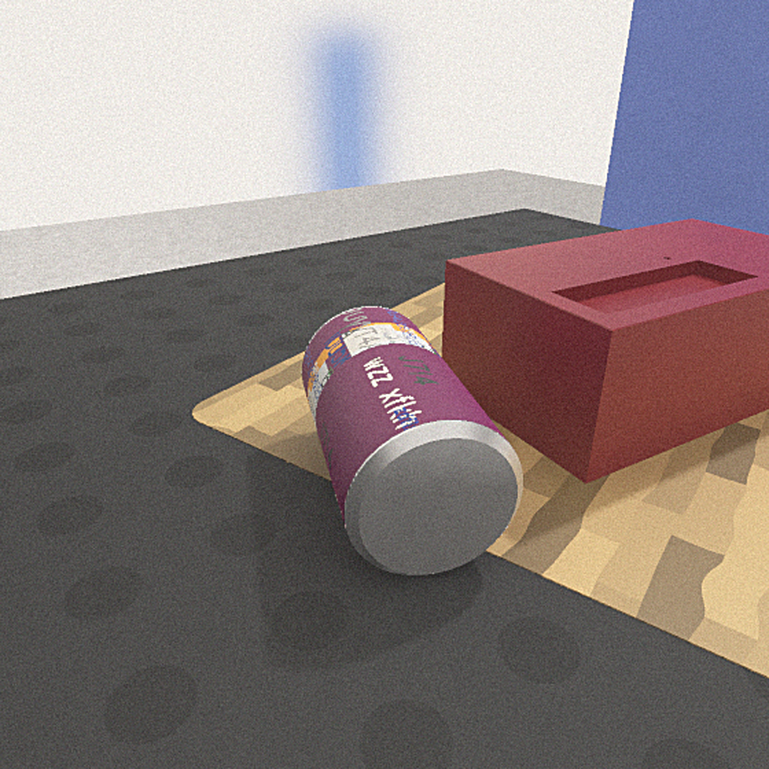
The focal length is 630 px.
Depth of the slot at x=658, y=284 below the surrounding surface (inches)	0.3
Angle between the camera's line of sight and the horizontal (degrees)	27
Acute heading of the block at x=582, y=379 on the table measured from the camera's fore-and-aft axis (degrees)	60
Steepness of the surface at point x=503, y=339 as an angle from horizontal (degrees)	90
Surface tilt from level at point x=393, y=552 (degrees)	90
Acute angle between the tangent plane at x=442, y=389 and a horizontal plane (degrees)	17
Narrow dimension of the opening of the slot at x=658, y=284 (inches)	1.4
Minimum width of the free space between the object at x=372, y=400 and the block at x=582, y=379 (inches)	1.1
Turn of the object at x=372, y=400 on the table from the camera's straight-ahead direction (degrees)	14
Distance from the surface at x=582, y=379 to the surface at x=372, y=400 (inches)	4.0
